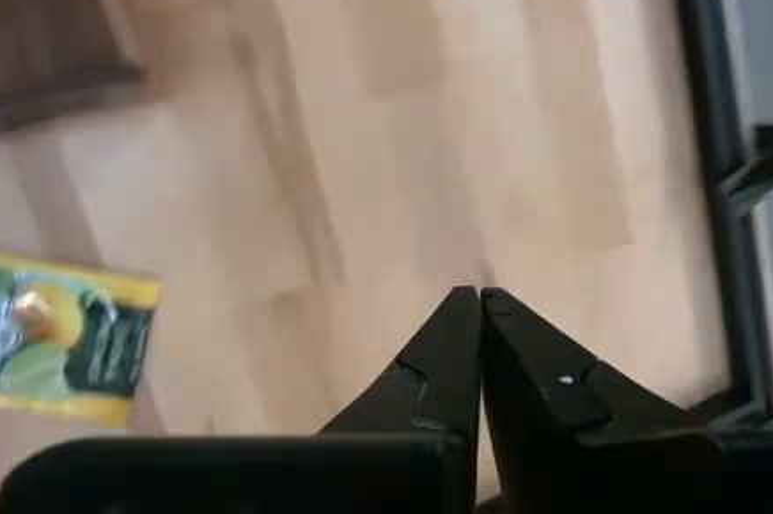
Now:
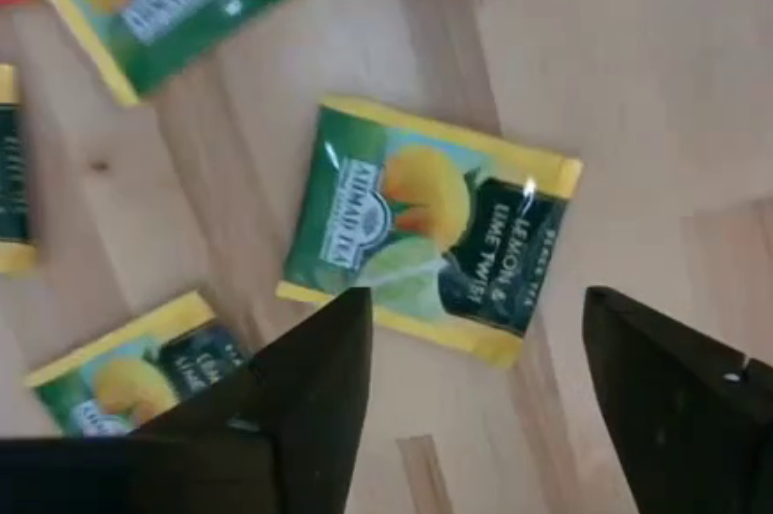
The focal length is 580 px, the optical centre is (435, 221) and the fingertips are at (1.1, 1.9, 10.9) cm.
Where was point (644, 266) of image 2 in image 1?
[212, 343]
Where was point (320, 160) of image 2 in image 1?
out of view
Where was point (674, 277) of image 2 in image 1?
[232, 347]
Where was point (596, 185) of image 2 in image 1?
[172, 296]
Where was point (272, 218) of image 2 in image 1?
out of view
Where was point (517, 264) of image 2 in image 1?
[121, 353]
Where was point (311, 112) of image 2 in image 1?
out of view
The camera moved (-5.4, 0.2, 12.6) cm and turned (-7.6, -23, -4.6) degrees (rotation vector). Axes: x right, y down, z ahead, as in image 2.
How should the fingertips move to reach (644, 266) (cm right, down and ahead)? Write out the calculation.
In image 1: (212, 343)
Lens distortion: small
Corrected for the turn = (212, 343) rotated by (7.6, 23, 4.6) degrees = (451, 250)
Disparity in x = 451 - 644 = -193 px
Pixels from centre = 451 - 435 = 16 px
Depth = (focal length * move right - pixels from centre * move ahead) / disparity = (580 * (-5.4) - 16 * 12.6) / (-193) = (-3132 - 201.6) / (-193) = -3333.6 / (-193) = 17.3 cm
Right of the camera = (x - centre x) * depth / focal length = (644 - 435) * 17.3 / 580 = 6.2 cm
Down from the camera = (y - centre y) * depth / focal length = (266 - 221) * 17.3 / 580 = 1.3 cm
From the fingertips = (right, down, depth) - fingertips = (6.2, 1.3, 17.3) - (1.1, 1.9, 10.9) = (5.1, -0.6, 6.4) cm
Between the fingers? no
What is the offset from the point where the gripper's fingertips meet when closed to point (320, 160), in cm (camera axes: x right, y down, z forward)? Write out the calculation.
In image 1: out of view, so can't triangulate
Depth by eye ~ 16.9 cm
Right of the camera = (x - centre x) * depth / focal length = (320 - 435) * 16.9 / 580 = -3.4 cm
Down from the camera = (y - centre y) * depth / focal length = (160 - 221) * 16.9 / 580 = -1.8 cm
From the fingertips = (right, down, depth) - fingertips = (-3.4, -1.8, 16.9) - (1.1, 1.9, 10.9) = (-4.5, -3.7, 6.0) cm
Between the fingers? no
